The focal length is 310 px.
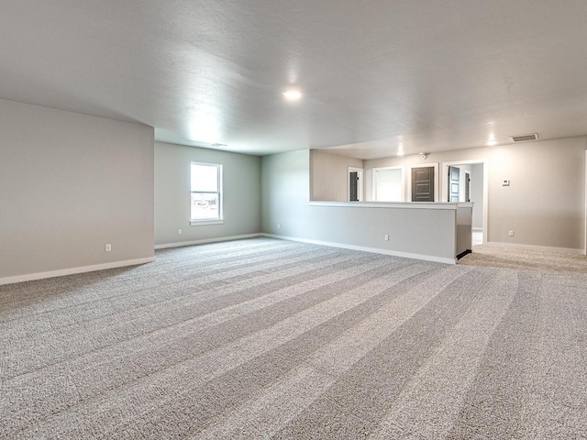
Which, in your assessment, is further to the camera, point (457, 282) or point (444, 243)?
point (444, 243)

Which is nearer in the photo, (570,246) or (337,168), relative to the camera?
(570,246)

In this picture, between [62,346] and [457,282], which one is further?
[457,282]

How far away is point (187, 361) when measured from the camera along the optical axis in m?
2.18

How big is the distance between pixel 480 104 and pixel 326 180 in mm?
4534

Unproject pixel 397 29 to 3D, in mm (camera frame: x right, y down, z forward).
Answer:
(802, -1466, 2383)

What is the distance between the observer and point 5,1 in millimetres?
2037

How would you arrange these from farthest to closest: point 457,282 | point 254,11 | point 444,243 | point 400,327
point 444,243, point 457,282, point 400,327, point 254,11

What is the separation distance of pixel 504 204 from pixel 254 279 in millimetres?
6354

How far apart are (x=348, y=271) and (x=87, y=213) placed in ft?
13.6

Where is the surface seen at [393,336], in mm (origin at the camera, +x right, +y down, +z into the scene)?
(815, 958, 2533)

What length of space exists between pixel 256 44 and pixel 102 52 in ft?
4.58

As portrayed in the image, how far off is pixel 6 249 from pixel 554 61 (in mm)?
6676

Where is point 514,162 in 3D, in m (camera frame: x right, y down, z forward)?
(5.07, -1.32, 7.11)

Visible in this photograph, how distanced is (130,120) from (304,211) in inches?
173

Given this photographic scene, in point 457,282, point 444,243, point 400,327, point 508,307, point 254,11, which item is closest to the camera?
point 254,11

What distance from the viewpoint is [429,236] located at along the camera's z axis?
5703 mm

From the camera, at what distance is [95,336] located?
8.48 ft

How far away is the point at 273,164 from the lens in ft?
28.6

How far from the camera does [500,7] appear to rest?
2.10 m

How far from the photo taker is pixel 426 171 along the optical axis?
28.7 ft

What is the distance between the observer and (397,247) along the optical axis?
616 cm

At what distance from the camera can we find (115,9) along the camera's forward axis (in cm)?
212
